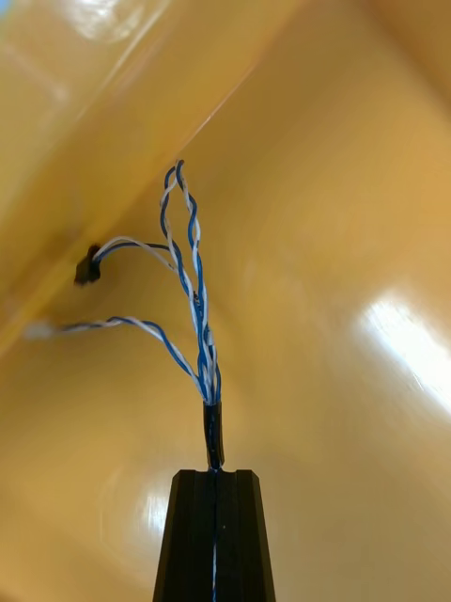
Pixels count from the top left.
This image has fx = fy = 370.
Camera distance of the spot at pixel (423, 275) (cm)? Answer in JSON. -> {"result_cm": 13}
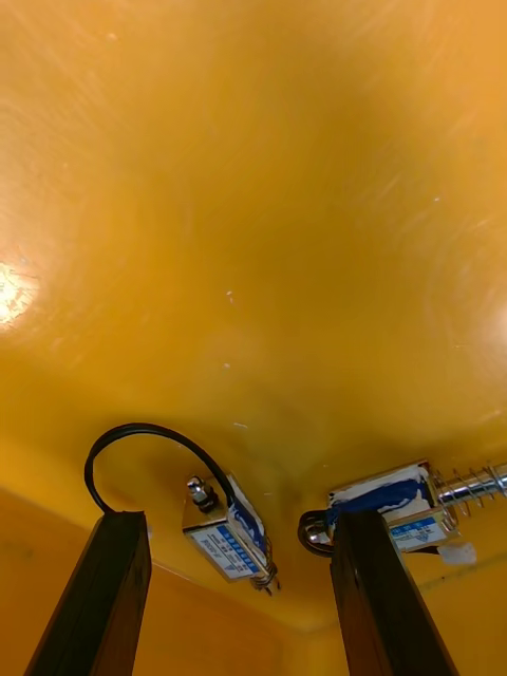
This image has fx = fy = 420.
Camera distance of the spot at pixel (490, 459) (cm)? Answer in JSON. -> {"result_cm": 11}
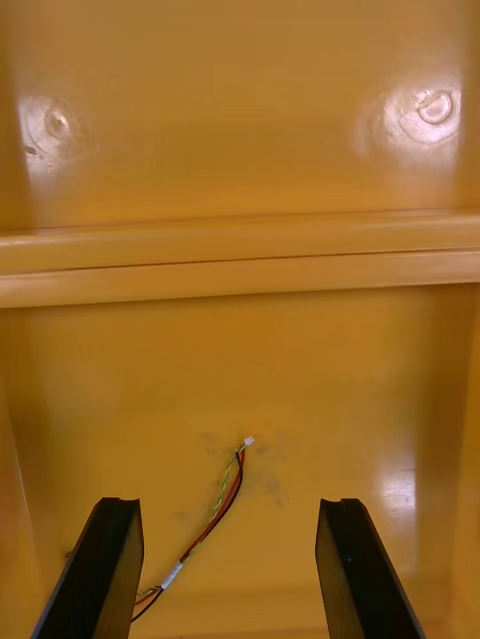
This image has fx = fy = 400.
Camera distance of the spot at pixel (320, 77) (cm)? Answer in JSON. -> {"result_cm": 21}
